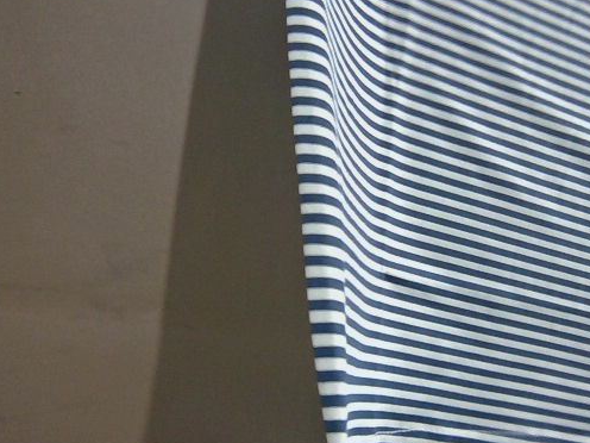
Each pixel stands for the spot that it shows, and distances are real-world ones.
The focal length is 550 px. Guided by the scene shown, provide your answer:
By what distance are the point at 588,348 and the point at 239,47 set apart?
0.259 m

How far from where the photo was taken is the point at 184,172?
0.881ft

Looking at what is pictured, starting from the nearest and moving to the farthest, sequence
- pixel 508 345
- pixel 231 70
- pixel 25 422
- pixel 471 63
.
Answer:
pixel 25 422 < pixel 231 70 < pixel 508 345 < pixel 471 63

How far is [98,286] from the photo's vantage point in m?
0.255

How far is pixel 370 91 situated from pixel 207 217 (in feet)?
0.374

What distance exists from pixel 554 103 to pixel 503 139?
0.048 meters

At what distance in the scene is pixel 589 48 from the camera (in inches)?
14.07

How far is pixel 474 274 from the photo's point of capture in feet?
1.006

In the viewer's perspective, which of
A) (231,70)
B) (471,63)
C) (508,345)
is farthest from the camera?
(471,63)

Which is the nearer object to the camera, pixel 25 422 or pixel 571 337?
pixel 25 422

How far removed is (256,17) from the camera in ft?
0.918

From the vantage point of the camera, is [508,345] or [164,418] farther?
[508,345]

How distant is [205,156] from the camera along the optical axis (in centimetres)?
27.2

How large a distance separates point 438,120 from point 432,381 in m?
0.143

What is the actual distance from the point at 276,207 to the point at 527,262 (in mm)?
150

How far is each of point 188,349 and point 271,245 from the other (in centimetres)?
6.4

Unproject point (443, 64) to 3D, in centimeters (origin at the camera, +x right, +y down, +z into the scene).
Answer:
(8.6, -9.1, 32.0)

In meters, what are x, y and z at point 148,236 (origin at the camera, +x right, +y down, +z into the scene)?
(-0.069, 0.007, 0.262)

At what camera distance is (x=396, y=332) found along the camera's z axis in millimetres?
290

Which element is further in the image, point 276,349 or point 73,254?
point 276,349

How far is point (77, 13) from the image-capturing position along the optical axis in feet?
0.861

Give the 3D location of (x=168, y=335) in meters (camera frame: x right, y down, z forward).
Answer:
(-0.060, 0.054, 0.262)

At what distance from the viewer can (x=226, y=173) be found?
27.4cm
